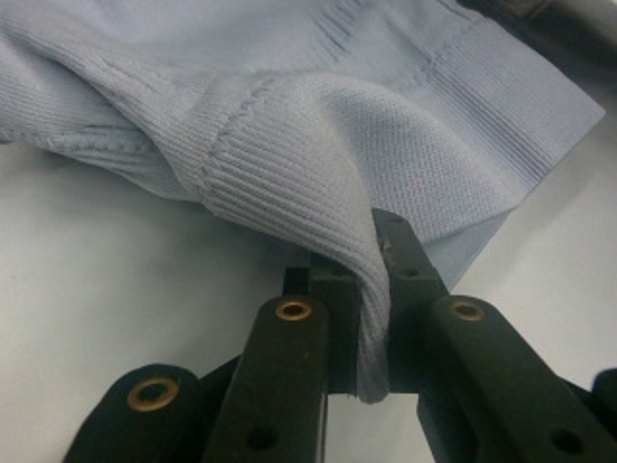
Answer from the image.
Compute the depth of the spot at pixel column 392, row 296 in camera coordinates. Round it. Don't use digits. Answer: eight centimetres
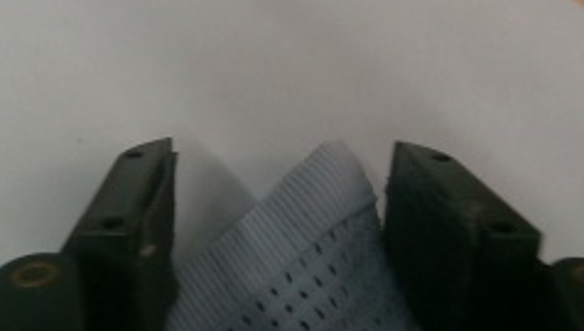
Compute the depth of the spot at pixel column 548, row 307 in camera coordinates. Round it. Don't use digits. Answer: seven centimetres
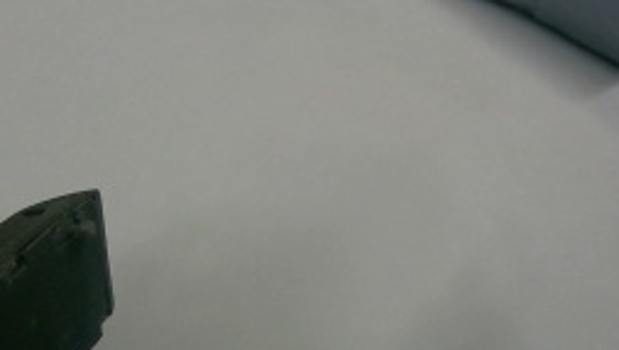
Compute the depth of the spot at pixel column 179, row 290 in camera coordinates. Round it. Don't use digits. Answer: fifteen centimetres
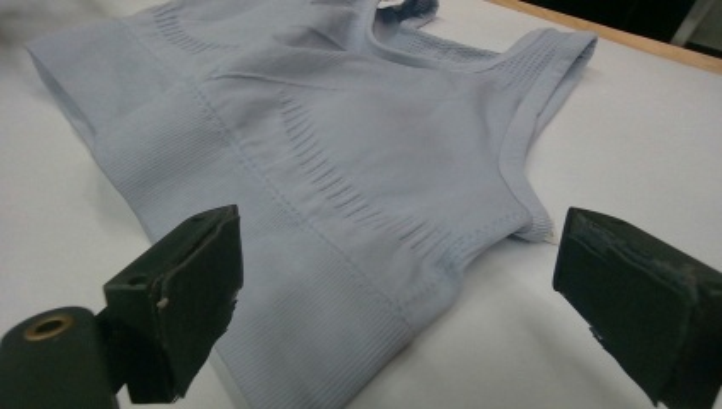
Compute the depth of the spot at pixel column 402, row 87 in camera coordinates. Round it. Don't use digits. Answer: twenty-three centimetres
